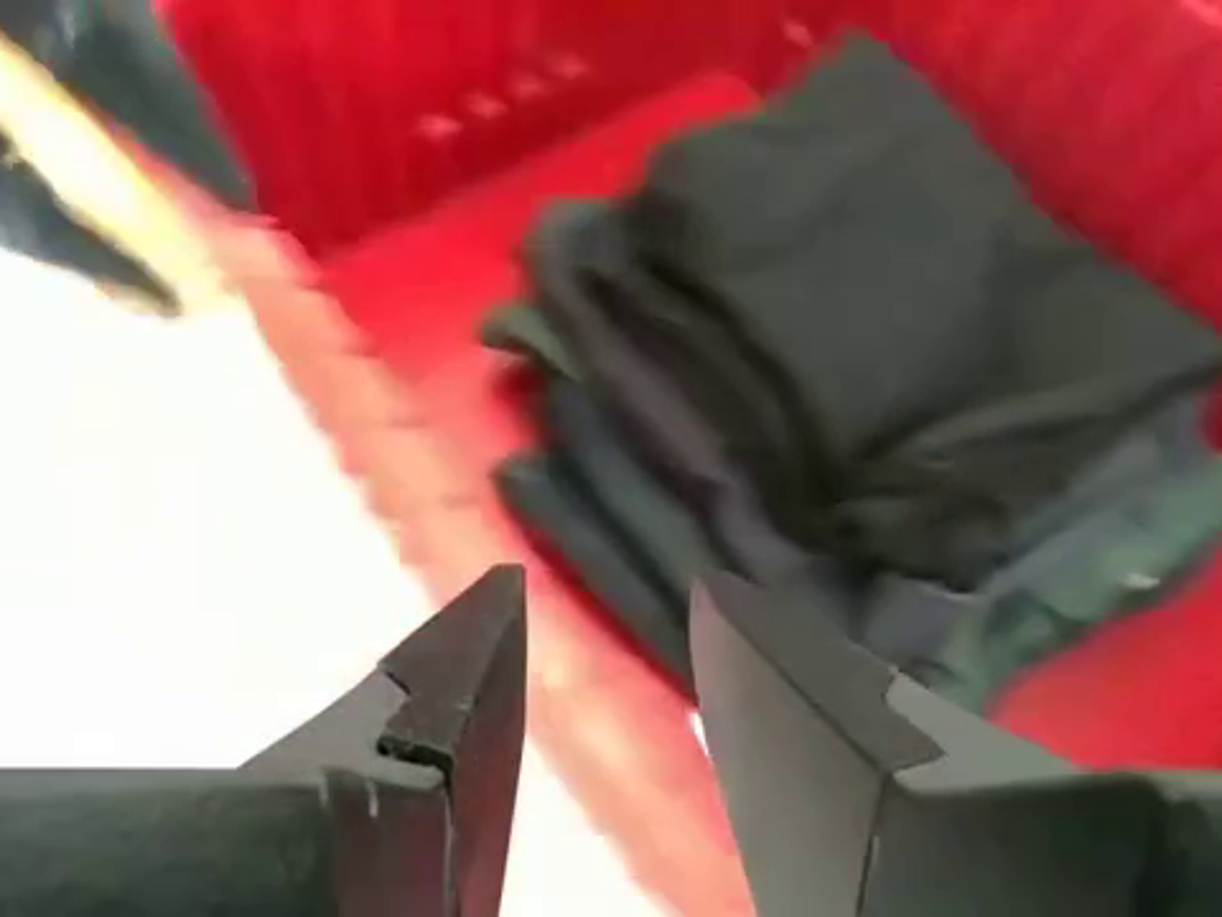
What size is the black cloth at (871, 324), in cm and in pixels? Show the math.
Physical size ≈ 20.8 cm
Endpoints: (703, 130), (1033, 512)
Apparent size = sqrt((1033 - 703)^2 + (512 - 130)^2) = 505 px
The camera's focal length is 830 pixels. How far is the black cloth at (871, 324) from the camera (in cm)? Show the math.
Depth = focal length * physical size / apparent size = 830 * 20.8 / 505 = 34.2 cm
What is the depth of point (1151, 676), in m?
0.42
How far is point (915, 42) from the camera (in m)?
0.46
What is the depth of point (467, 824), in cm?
6.7
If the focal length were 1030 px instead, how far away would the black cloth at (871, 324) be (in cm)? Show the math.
Depth = focal length * physical size / apparent size = 1030 * 20.8 / 505 = 42.4 cm
